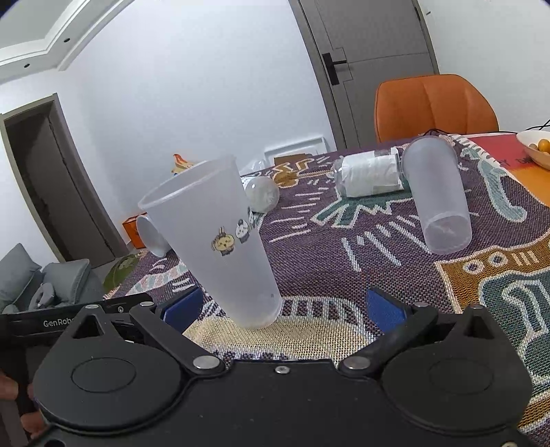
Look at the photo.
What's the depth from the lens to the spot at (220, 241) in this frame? ~16.8 centimeters
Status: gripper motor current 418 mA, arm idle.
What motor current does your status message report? 418 mA
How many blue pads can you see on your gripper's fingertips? There are two blue pads.
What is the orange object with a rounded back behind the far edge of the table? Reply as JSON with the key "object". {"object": "chair"}
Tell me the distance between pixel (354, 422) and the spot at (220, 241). ~14.5 centimeters
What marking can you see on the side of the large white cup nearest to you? It has small cartoon-like faces printed on its side.
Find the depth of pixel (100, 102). ~170.6 centimeters
